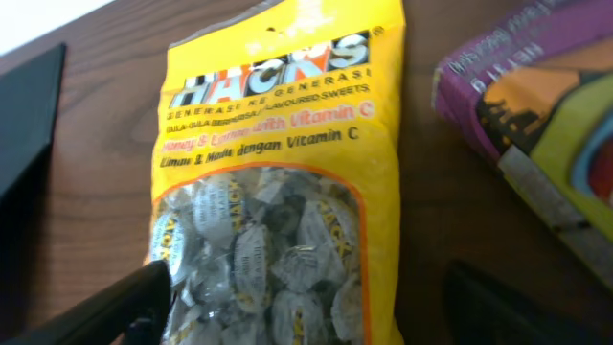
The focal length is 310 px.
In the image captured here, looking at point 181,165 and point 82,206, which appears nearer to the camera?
point 181,165

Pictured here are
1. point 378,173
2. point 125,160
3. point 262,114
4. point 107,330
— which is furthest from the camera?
point 125,160

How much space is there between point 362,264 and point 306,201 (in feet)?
0.080

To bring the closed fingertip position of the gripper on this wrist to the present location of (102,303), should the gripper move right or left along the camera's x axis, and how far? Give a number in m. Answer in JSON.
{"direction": "left", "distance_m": 0.044}

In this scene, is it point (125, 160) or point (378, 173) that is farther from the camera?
point (125, 160)

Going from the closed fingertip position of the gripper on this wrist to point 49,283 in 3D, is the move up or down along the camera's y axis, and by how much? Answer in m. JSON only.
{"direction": "down", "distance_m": 0.029}

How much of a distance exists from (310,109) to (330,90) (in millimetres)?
10

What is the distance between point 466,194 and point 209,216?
86 millimetres

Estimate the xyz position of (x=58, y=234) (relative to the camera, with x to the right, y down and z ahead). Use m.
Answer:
(-0.144, 0.037, 0.181)

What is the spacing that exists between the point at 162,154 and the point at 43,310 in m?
0.128

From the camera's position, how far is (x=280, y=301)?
3.58 inches

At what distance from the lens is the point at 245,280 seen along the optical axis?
9.5 centimetres

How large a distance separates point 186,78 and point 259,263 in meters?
0.099

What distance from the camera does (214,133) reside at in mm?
122

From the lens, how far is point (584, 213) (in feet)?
0.223

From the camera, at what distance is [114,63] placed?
197 mm

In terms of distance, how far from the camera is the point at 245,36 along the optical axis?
0.468 feet

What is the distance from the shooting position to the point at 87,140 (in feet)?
0.625

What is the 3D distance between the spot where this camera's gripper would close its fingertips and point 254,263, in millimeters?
16

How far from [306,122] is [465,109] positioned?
0.048m

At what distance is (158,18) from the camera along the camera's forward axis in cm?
18.9

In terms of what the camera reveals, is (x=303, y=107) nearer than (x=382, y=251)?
No

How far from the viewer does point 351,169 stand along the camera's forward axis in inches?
3.69

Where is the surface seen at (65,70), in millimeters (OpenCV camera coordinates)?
(-170, -72, 220)

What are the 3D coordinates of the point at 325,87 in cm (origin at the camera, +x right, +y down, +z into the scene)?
(0.8, -3.0, 11.1)

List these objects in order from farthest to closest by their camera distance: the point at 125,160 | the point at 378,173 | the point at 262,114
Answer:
the point at 125,160
the point at 262,114
the point at 378,173

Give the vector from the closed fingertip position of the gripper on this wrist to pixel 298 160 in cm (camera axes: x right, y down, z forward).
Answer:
(-0.2, -3.8, 0.5)
